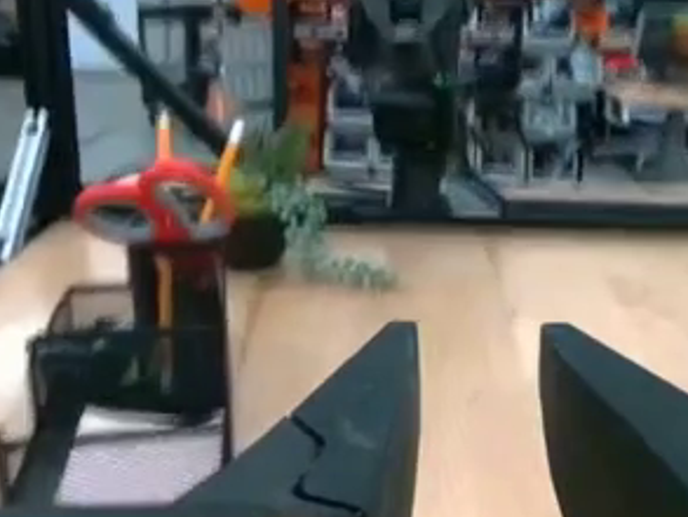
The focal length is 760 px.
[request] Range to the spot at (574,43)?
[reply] Roughly 212 centimetres.
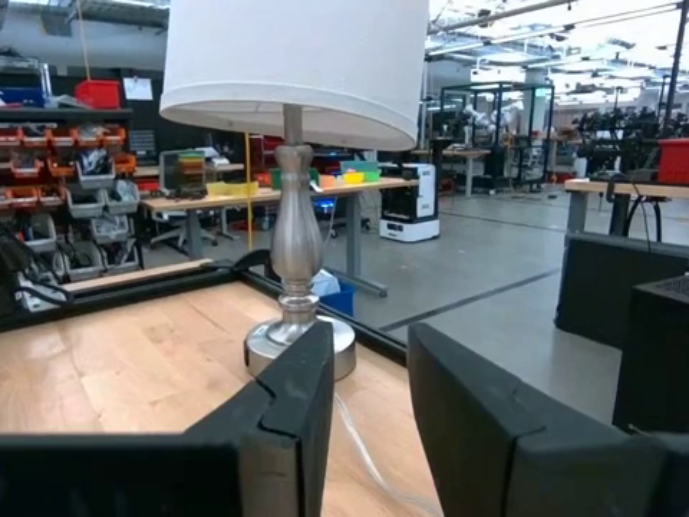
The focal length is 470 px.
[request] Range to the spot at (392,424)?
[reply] Roughly 42 centimetres.
